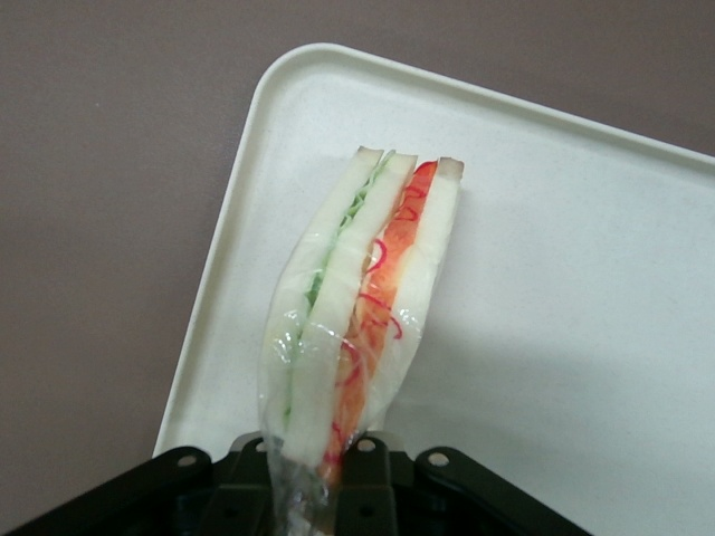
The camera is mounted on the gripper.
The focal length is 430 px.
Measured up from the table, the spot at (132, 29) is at 0.000 m.
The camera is 0.219 m above the table.
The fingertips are 0.059 m off the table.
